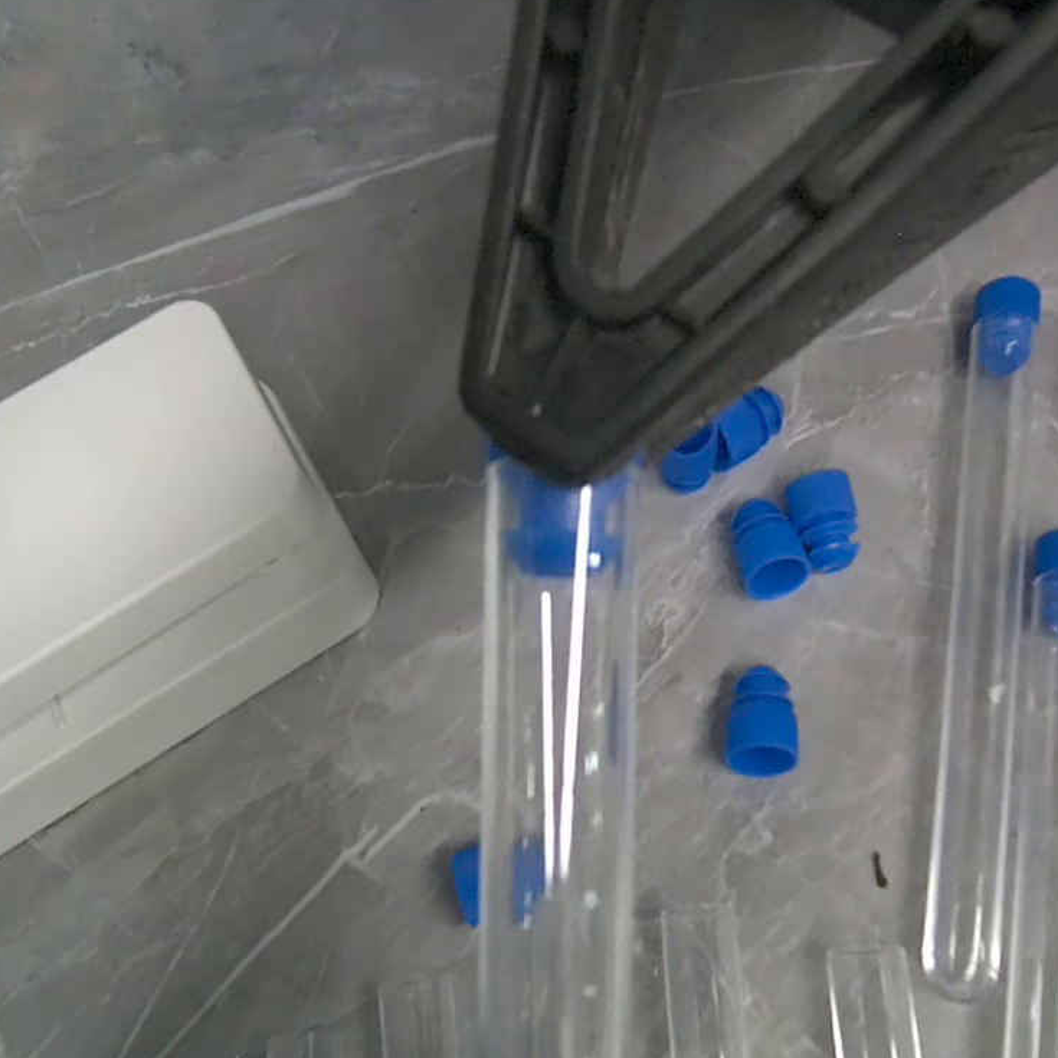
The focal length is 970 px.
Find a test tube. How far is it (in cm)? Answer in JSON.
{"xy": [985, 563], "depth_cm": 22.5}
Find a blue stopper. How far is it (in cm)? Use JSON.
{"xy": [765, 719], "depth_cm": 20.4}
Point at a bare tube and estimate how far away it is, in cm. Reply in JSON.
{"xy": [870, 989], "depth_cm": 19.3}
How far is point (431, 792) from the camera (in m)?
0.22
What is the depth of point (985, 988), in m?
0.19
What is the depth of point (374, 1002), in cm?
20.6
